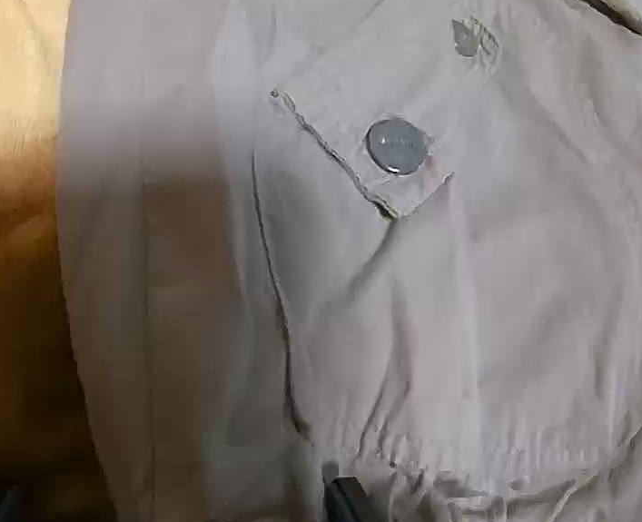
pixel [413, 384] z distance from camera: 12cm
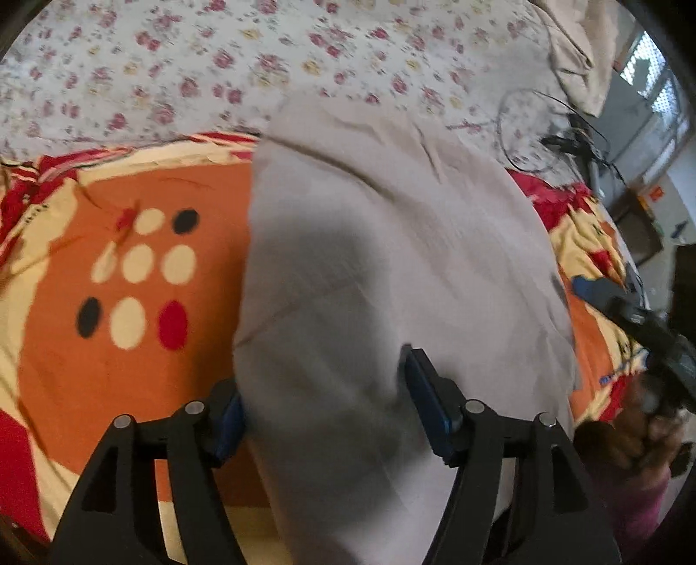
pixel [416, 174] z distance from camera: 14cm
